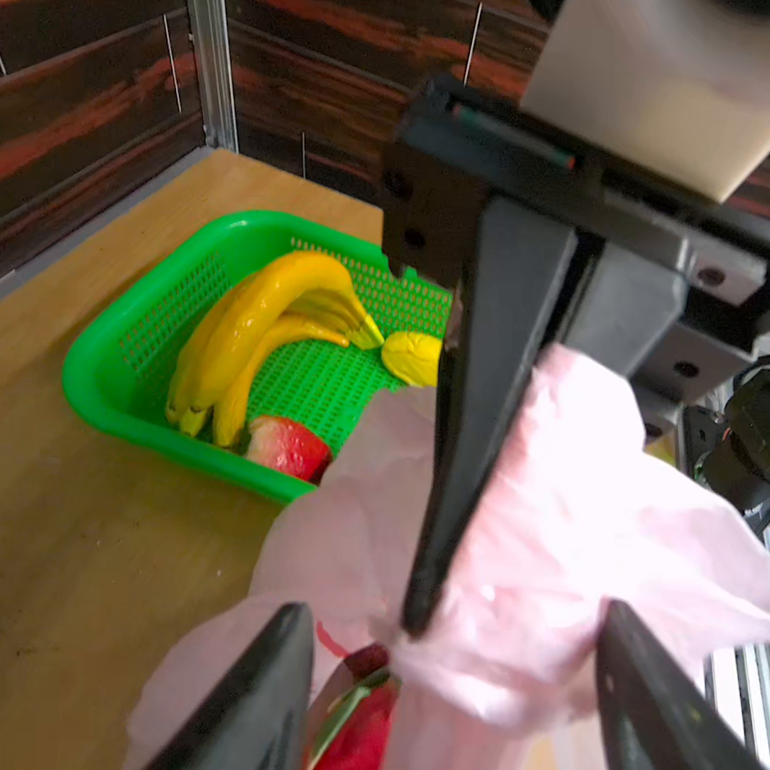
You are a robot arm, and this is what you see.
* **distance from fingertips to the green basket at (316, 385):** 412 millimeters
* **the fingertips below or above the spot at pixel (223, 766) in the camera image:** above
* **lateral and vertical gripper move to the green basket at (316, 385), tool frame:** 129 millimeters left, then 153 millimeters down
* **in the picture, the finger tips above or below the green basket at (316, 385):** below
